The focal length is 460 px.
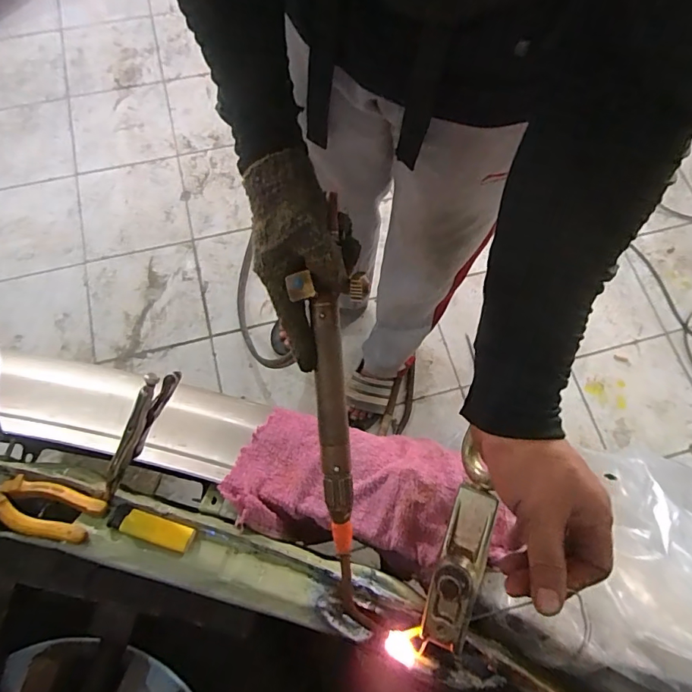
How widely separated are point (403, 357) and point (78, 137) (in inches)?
51.83

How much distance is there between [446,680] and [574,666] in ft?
0.365

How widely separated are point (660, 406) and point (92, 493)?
1.333 m

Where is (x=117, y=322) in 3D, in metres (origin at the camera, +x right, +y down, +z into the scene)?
(-0.643, -0.067, 1.298)

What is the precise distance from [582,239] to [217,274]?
1.172 m

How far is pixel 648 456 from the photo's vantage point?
1.199m

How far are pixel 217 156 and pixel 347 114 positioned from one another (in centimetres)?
105.1

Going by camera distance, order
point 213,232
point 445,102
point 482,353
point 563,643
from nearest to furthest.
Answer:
point 482,353
point 563,643
point 445,102
point 213,232

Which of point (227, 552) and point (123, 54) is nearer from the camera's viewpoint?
point (227, 552)

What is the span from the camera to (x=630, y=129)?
274 mm

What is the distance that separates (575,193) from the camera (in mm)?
303

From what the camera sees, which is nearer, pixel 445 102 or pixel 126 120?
pixel 445 102

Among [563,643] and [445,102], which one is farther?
[445,102]

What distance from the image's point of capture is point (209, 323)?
50.72 inches

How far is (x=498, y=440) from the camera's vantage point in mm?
324

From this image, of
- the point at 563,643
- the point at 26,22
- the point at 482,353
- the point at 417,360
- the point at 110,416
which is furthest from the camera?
the point at 26,22

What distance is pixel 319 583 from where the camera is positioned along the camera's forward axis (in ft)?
1.456

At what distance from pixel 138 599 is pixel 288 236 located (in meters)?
0.433

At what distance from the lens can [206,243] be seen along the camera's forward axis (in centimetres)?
137.0

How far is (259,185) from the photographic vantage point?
1.244 ft

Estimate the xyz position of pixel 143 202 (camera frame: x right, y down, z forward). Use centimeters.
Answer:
(-63.0, -44.6, 142.9)

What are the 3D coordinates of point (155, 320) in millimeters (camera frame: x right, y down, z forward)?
(-537, -72, 1301)

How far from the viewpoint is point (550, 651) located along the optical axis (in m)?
0.415
